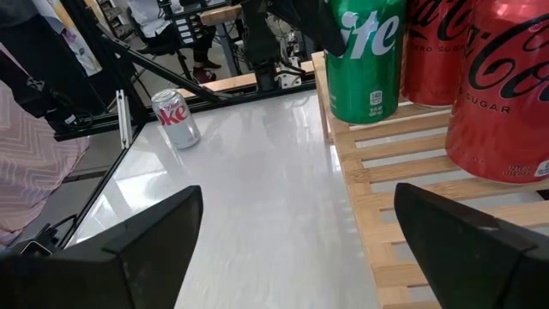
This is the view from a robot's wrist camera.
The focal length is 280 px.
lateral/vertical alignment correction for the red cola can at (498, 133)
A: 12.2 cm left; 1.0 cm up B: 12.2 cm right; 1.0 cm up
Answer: B
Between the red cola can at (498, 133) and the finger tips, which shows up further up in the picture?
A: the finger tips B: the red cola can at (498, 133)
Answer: B
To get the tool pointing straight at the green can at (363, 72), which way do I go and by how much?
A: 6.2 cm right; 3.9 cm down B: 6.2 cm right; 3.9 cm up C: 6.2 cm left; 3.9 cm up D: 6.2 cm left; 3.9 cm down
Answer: B
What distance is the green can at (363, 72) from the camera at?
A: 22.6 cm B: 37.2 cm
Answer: A
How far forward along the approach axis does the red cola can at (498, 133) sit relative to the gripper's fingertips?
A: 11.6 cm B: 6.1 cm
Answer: B
